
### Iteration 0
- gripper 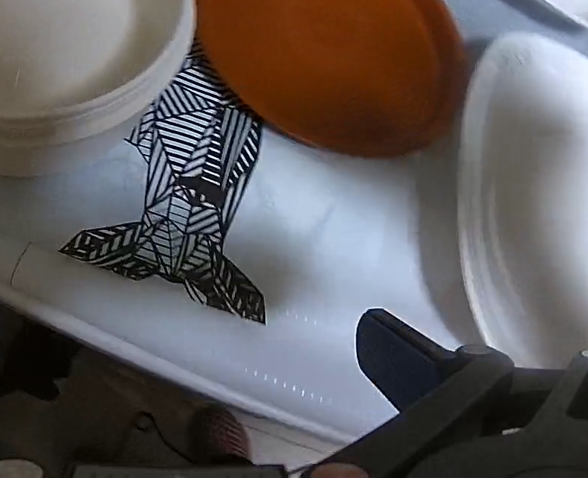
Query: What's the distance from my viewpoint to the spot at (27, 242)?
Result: The spot at (27, 242) has a depth from the camera of 7.0 inches.
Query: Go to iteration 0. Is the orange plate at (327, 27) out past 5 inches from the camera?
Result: yes

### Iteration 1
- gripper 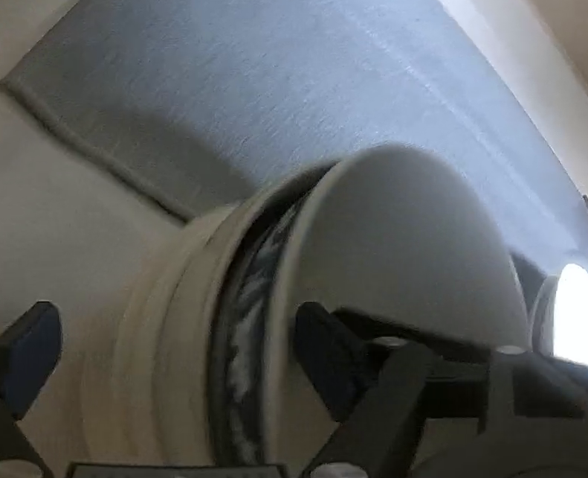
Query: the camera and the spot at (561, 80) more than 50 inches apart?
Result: no
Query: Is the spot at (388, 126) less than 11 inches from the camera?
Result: no
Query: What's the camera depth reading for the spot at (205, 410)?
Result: Looking through the camera, the spot at (205, 410) is about 4.6 inches away.
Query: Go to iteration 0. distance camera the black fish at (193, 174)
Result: The black fish at (193, 174) sits 8.2 inches from the camera.
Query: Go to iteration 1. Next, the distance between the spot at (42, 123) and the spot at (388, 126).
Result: Measured point to point, the spot at (42, 123) and the spot at (388, 126) are 8.8 inches apart.
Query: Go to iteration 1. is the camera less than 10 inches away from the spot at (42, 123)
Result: yes
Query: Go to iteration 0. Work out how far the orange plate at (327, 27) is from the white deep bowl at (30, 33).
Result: Going straight from the orange plate at (327, 27) to the white deep bowl at (30, 33) covers 5.7 inches.
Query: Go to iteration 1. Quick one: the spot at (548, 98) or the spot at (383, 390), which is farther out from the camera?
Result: Between the spot at (548, 98) and the spot at (383, 390), the one that lies farther from the camera is the spot at (548, 98).
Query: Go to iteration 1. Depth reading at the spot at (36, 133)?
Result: The distance between the lens and the spot at (36, 133) is 7.6 inches.
